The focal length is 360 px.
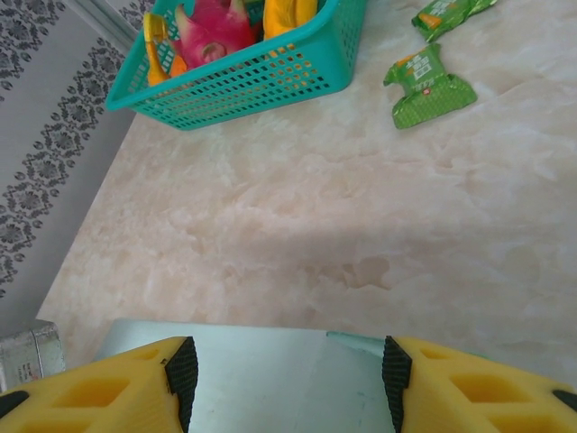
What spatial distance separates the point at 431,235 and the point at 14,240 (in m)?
0.62

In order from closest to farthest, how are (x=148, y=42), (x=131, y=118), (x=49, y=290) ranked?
(x=148, y=42)
(x=49, y=290)
(x=131, y=118)

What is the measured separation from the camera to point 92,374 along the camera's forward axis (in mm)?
70

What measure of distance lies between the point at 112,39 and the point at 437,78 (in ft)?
2.10

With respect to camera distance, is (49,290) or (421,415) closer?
(421,415)

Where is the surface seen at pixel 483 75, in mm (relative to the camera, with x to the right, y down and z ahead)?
(169, -126, 304)

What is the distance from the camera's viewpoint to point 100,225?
55.1 cm

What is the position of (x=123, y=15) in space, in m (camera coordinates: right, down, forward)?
(-0.310, -0.385, 0.660)

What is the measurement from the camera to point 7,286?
550 mm

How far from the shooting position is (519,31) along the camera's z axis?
0.997ft

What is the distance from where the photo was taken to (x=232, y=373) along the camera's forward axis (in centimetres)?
30.9

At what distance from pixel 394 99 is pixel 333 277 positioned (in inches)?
7.29

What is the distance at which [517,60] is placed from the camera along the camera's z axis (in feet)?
0.96

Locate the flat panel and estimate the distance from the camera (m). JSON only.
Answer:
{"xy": [261, 373], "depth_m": 0.294}

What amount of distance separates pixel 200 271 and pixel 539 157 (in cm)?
32.4

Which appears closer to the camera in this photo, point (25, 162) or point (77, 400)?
point (77, 400)

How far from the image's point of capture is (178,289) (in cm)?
39.4

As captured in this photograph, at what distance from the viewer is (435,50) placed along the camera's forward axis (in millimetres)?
324
